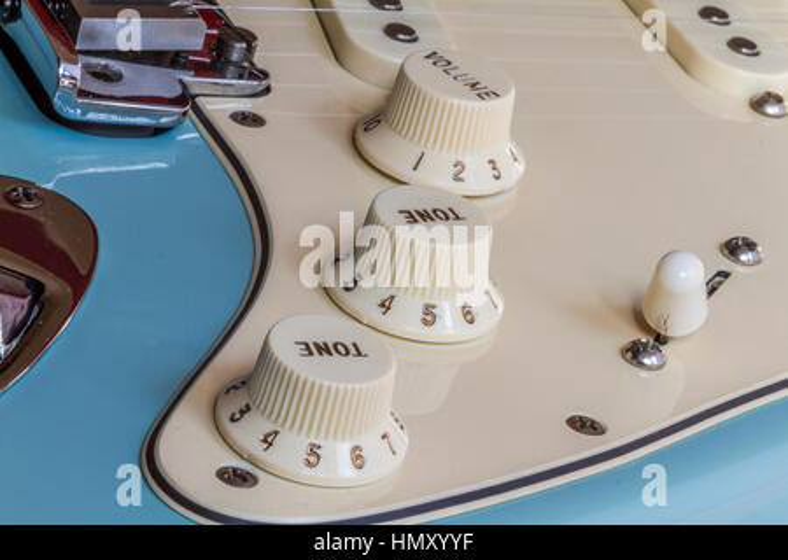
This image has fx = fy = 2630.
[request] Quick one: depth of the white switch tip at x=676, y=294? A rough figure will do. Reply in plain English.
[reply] The white switch tip at x=676, y=294 sits about 0.38 metres away.
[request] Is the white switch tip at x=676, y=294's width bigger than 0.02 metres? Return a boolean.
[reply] false
